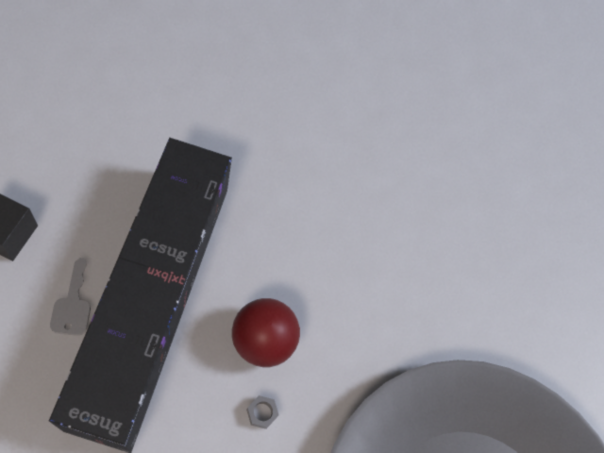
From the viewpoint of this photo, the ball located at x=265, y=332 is 37.0 cm away.
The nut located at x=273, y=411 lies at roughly 38.4 cm from the camera.
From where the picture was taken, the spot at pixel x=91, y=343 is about 34.4 cm away.
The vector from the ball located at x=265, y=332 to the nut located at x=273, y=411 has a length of 5.0 cm.
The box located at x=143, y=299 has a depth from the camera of 35.7 cm.
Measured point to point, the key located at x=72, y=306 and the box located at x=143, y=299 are 6.4 cm apart.
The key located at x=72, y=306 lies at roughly 39.4 cm from the camera.
